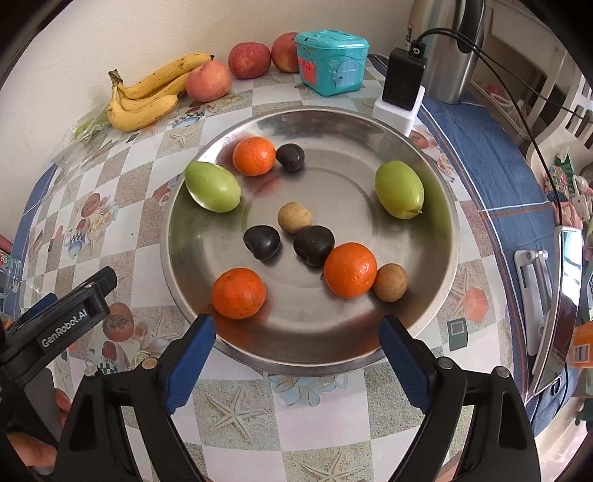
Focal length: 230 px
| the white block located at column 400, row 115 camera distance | 7.7 inches. |
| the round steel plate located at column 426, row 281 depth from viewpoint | 5.6 inches. |
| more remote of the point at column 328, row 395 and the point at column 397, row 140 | The point at column 397, row 140. |
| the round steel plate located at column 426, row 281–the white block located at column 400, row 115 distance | 7.2 inches. |
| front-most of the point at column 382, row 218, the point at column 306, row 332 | The point at column 306, row 332. |
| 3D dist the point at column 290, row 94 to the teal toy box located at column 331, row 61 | 3.2 inches. |
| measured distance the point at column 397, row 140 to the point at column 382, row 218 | 3.1 inches. |
